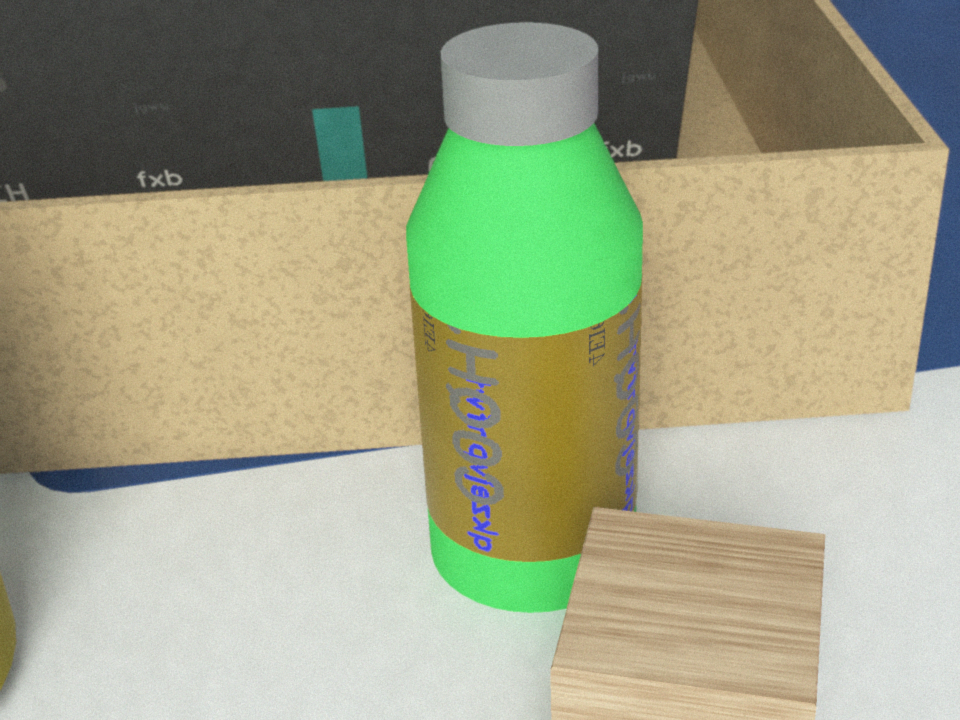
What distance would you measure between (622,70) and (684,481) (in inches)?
5.21

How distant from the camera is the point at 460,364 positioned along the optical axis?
0.28 meters

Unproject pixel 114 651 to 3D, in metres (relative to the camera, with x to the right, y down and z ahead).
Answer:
(-0.080, 0.064, 0.312)

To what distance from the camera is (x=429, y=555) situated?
0.33 meters

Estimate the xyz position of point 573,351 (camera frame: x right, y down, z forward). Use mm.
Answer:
(18, -2, 281)

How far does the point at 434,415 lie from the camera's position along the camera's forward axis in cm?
30.0

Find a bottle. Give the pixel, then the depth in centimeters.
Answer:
(524, 317), 27.5 centimeters

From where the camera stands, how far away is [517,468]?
0.29 meters

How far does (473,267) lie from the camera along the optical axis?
272mm

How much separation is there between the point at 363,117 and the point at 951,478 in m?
0.20

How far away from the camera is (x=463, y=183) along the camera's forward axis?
272 mm

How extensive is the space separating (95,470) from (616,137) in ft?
0.61

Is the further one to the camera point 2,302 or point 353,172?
point 353,172

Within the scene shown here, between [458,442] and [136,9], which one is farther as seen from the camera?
[136,9]

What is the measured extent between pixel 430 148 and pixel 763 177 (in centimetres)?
13.5

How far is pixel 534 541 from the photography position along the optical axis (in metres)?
0.30

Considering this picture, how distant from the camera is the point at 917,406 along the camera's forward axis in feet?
1.24

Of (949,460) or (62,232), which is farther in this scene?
(949,460)
